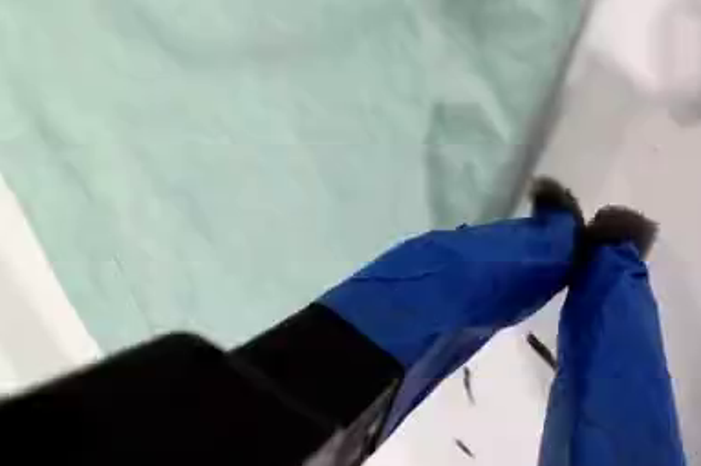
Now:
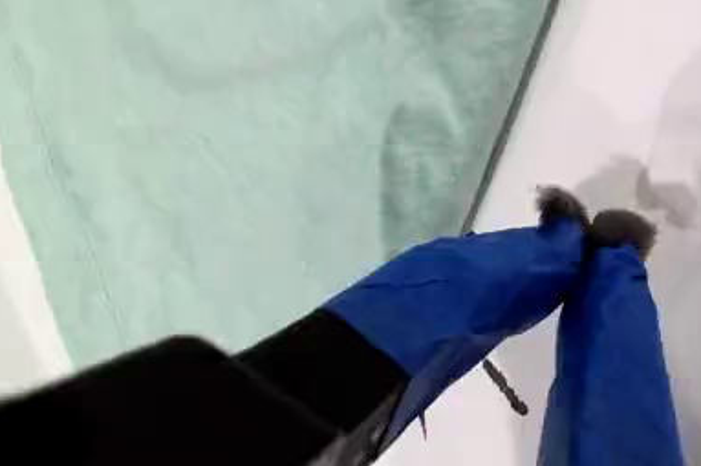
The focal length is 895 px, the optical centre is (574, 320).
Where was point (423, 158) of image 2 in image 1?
[469, 158]
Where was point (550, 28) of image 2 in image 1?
[587, 26]
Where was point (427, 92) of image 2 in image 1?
[469, 91]
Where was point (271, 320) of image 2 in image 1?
[300, 294]
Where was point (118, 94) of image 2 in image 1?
[114, 67]
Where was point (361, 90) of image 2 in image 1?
[386, 75]
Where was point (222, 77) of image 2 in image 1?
[231, 55]
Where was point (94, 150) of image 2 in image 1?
[90, 123]
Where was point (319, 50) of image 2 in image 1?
[338, 33]
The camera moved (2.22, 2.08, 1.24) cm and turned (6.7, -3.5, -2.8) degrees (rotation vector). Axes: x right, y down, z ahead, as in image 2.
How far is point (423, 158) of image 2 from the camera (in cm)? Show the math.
Match in image 1: (469, 158)
Lens distortion: small
With the camera's turn undone = (469, 158) rotated by (-6.7, 3.5, 2.8) degrees = (531, 261)
Parallax in x = 531 - 423 = 108 px
Pixels from centre = 531 - 574 = -43 px
Depth = (focal length * move right - pixels from centre * move ahead) / parallax = (895 * 2.22 - (-43) * 1.24) / 108 = (1986.9 - (-53.32)) / 108 = 2040.22 / 108 = 18.9 cm
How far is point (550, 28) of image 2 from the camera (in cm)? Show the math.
Match in image 1: (587, 26)
Lens distortion: small
With the camera's turn undone = (587, 26) rotated by (-6.7, 3.5, 2.8) degrees = (652, 140)
Parallax in y = 140 - 28 = 112 px
Pixels from centre = 140 - 320 = -180 px
Depth = (focal length * move down - pixels from centre * move ahead) / parallax = (895 * 2.08 - (-180) * 1.24) / 112 = (1861.6 - (-223.2)) / 112 = 2084.8 / 112 = 18.6 cm
